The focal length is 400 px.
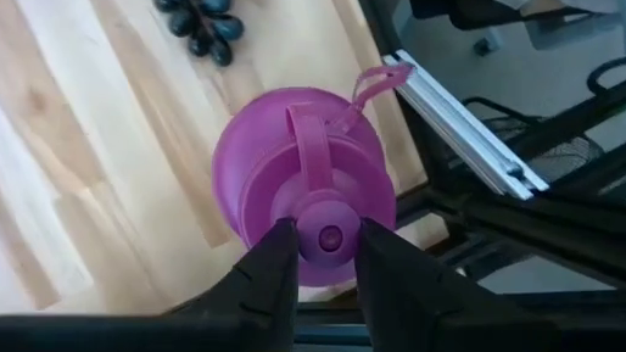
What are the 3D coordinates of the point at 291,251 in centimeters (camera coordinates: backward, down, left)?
(-8.3, 1.6, 0.5)

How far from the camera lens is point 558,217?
0.207 m

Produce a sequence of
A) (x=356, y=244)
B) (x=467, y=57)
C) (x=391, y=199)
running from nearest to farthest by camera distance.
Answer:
(x=356, y=244)
(x=391, y=199)
(x=467, y=57)

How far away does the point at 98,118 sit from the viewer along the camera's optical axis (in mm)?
274

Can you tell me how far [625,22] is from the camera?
1.525ft

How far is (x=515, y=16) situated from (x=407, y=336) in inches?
27.24

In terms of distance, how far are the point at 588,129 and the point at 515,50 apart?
1.017m

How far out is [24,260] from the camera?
0.273 meters

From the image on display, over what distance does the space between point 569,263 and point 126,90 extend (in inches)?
11.40

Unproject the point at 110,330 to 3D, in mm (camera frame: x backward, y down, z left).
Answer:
(-34, 14, 18)

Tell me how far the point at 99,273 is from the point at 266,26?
0.224 meters

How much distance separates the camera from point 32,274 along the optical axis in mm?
276

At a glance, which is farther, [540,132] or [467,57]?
[467,57]

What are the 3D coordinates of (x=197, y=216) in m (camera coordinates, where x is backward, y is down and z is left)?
(-0.299, 0.031, 0.089)

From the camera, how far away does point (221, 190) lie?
147mm

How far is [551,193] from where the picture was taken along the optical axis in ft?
0.760

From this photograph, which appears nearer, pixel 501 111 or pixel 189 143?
pixel 189 143

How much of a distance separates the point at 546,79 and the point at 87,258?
1393 mm

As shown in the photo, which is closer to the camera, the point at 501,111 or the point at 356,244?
the point at 356,244

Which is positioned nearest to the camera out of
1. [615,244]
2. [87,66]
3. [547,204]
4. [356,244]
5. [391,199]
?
[356,244]

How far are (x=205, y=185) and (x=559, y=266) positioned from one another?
0.755 feet

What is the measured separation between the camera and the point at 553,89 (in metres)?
1.286

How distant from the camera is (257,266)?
0.246 feet
